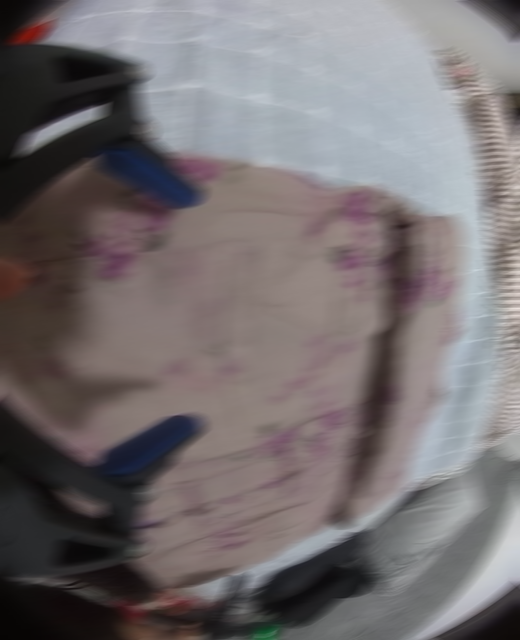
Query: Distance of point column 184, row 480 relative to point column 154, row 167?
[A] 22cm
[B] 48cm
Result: A
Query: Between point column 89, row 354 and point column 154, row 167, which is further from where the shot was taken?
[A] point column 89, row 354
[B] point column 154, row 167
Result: A
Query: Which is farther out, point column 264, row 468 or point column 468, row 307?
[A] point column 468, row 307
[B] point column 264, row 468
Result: A
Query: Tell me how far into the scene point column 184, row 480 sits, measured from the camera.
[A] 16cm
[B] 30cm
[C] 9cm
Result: A
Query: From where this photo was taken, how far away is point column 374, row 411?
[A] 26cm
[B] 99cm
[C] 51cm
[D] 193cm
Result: A
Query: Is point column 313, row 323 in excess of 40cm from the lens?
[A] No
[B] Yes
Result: A
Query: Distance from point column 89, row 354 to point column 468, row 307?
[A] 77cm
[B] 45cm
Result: A
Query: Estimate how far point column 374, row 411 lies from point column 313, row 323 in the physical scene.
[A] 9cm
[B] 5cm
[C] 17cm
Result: C
